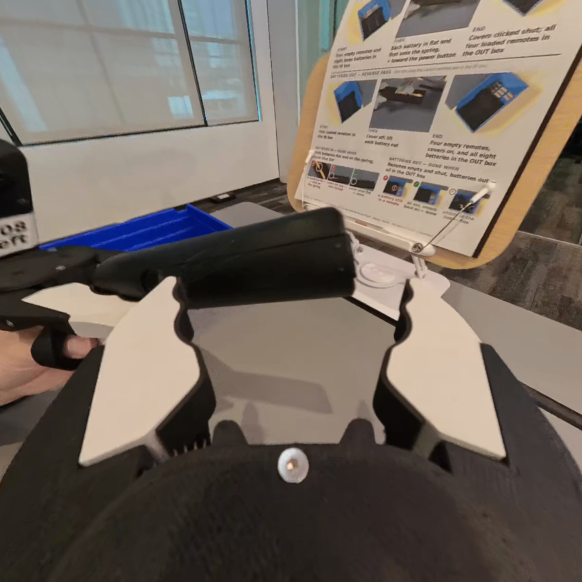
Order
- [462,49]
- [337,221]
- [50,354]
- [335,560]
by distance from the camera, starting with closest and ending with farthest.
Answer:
[335,560] → [337,221] → [50,354] → [462,49]

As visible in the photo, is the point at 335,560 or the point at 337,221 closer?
the point at 335,560

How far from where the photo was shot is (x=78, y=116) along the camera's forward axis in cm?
211.1

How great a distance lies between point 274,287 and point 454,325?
77mm

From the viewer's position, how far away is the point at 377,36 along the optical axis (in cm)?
31.9

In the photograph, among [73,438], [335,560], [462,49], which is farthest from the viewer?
[462,49]

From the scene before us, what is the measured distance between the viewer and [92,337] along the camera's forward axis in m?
0.176

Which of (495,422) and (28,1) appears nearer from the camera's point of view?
(495,422)

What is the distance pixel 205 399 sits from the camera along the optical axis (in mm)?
74

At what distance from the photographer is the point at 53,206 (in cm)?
218.9

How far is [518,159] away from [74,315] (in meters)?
0.388

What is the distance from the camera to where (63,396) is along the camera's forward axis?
70 mm

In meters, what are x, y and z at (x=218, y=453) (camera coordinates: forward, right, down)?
(0.053, -0.014, 0.032)

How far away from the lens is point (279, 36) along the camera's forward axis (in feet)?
8.727

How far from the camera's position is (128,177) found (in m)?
2.450

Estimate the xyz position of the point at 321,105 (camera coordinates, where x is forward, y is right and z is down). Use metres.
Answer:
(0.389, 0.047, -0.286)

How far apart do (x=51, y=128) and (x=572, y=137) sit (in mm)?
6422

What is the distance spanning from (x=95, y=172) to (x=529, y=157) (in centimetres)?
294.9

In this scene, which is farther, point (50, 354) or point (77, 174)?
point (77, 174)

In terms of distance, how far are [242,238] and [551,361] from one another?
0.437m

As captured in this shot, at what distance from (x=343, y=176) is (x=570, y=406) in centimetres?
39.4

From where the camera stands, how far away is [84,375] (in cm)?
7.5

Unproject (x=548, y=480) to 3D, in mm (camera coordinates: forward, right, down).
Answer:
(51, 51, 37)
